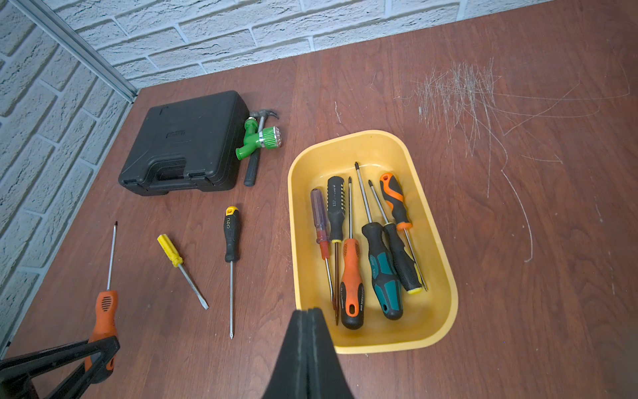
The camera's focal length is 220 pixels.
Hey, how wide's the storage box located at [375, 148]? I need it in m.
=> Close to 0.166 m.
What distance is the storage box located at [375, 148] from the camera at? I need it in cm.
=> Depth: 33.1 cm.
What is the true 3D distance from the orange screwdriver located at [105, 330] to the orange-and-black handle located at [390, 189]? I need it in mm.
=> It's about 380 mm.
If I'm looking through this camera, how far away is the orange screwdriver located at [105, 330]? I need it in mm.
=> The camera is 251 mm from the orange screwdriver located at [105, 330].
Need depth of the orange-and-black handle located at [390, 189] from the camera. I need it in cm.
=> It's roughly 31.3 cm from the lens.
